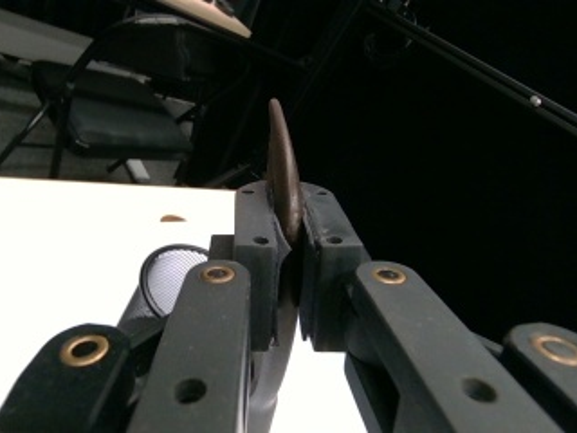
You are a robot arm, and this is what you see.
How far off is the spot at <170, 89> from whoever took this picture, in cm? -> About 226.1 cm
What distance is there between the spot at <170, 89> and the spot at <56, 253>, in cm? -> About 211.9 cm
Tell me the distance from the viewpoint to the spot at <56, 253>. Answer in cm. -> About 35.4 cm
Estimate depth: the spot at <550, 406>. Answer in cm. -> About 5.7 cm
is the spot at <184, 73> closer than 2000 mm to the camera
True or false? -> True
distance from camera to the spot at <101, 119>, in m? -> About 1.000 m
